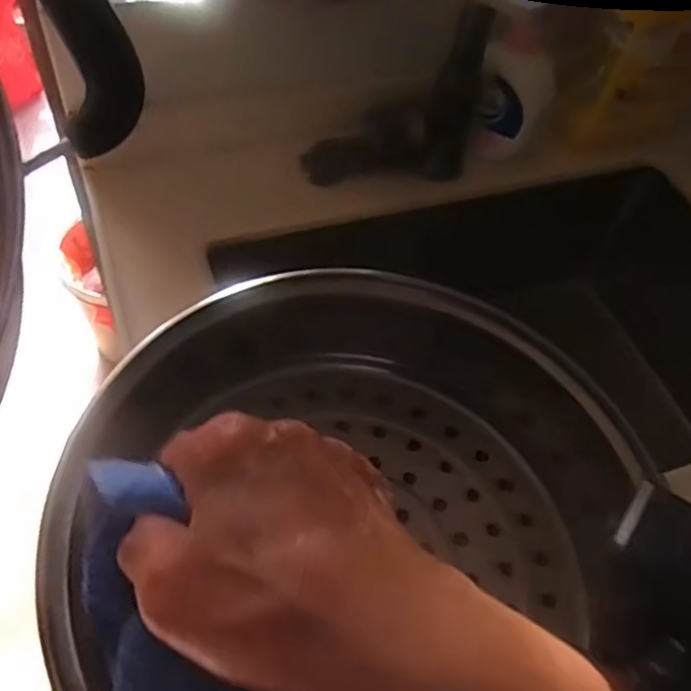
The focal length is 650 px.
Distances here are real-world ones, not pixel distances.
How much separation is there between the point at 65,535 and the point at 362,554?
0.468 ft

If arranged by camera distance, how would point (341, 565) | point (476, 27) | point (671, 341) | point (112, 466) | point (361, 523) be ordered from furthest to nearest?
point (671, 341) > point (476, 27) > point (112, 466) > point (361, 523) > point (341, 565)

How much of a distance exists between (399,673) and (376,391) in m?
0.25

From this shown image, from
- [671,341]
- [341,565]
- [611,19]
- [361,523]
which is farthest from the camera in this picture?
[671,341]

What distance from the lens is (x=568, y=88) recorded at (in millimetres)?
705

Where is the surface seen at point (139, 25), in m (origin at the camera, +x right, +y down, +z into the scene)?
(-0.188, -0.291, 0.600)

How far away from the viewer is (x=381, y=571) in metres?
0.17

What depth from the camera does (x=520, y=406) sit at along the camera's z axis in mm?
427

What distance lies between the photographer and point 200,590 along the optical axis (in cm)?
16.9

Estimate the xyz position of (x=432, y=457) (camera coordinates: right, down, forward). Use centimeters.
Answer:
(5.1, 6.6, 38.3)

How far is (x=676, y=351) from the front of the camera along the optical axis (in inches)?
30.46

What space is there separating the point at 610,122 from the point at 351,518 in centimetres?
67.1

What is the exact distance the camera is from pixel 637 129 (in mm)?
729

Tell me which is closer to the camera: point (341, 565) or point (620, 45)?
point (341, 565)

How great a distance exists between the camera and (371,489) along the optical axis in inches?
8.28

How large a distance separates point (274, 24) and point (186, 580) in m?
0.60

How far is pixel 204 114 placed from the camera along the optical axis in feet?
2.18

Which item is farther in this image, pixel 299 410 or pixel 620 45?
pixel 620 45

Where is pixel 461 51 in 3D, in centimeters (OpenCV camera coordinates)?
(10.7, -27.1, 60.9)

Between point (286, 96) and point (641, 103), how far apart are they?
14.80 inches

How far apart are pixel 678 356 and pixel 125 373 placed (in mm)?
685

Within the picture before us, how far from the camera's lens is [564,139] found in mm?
735

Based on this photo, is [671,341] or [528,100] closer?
[528,100]
